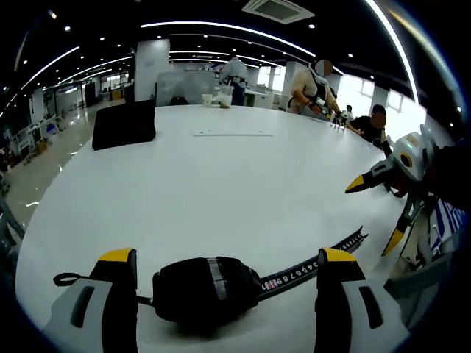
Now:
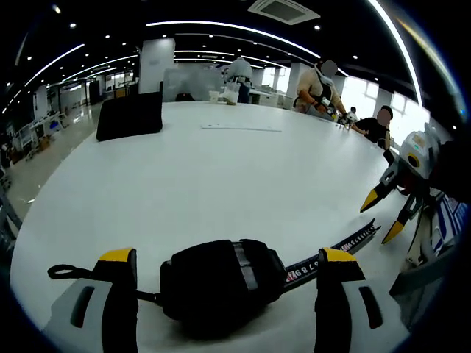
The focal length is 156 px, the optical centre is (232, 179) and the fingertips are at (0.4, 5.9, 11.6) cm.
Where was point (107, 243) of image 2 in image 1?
[107, 246]
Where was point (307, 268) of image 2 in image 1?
[301, 271]
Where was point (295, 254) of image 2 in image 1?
[284, 259]
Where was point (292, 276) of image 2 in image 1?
[273, 284]
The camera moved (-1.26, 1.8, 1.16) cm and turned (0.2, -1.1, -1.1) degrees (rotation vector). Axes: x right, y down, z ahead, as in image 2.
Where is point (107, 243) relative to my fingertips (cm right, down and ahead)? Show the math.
In image 1: (107, 246)
Lens distortion: too large to triangulate
Depth by eye ≈ 13.2 cm
Right of the camera ≈ -15.1 cm
Down from the camera ≈ 7.9 cm
Offset = (right, down, depth) − fingertips = (-15.1, 7.9, 13.2) − (0.4, 5.9, 11.6) = (-15.5, 2.0, 1.6) cm
Is that point where the fingertips would close? no
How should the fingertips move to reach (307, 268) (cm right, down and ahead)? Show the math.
In image 1: (301, 271)
Lens distortion: too large to triangulate
Depth by eye ≈ 14.1 cm
Right of the camera ≈ 8.5 cm
Down from the camera ≈ 10.1 cm
Offset = (right, down, depth) − fingertips = (8.5, 10.1, 14.1) − (0.4, 5.9, 11.6) = (8.1, 4.2, 2.5) cm
Is that point where the fingertips would close? no
